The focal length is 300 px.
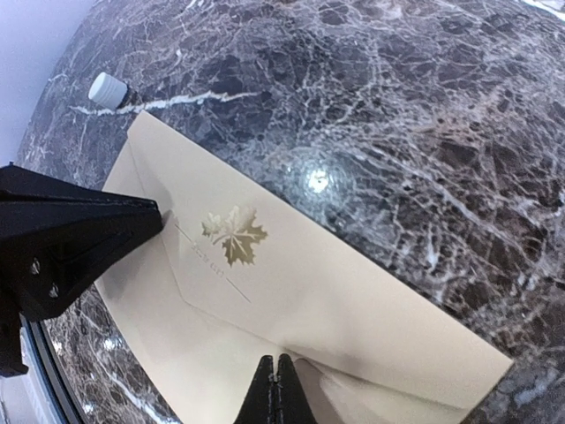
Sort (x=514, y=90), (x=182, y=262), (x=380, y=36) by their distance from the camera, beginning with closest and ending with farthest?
(x=514, y=90), (x=380, y=36), (x=182, y=262)

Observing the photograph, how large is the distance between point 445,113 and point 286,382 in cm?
9.8

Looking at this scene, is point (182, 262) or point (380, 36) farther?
point (182, 262)

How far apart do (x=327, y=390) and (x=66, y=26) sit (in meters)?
0.676

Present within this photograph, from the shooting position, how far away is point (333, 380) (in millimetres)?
87

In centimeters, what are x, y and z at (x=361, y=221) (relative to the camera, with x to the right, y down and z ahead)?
(2.8, 0.3, 9.6)

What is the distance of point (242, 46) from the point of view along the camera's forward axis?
0.144m

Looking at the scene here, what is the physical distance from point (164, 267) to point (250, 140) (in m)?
0.072

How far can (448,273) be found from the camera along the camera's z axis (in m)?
0.079

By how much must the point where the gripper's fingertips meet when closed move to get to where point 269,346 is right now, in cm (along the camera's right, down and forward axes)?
(-0.2, -0.4, 0.8)

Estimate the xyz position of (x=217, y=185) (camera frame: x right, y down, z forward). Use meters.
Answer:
(-0.025, -0.012, 0.130)

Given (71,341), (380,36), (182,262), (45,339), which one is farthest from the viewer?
(45,339)

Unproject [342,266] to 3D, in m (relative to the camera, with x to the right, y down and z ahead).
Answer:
(0.022, 0.017, 0.095)

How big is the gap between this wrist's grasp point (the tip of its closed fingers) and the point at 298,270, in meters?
0.034

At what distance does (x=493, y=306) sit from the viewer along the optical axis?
7.0 cm

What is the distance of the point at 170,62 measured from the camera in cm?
17.8

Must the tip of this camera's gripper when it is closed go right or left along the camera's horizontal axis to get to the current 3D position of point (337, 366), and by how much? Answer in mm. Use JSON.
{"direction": "right", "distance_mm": 20}

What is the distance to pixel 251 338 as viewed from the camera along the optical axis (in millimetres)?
106

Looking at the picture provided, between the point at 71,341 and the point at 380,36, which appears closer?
the point at 380,36

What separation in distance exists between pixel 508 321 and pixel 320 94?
0.343 feet

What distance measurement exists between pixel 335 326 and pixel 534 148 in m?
0.087

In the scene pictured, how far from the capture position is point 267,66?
132mm

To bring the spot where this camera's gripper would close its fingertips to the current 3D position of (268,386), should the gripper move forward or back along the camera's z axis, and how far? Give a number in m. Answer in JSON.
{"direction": "back", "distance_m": 0.021}

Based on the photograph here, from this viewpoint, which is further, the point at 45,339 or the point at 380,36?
the point at 45,339

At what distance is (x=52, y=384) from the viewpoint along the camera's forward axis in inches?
7.48

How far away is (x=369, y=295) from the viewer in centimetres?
8.8

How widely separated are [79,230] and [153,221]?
3.6cm
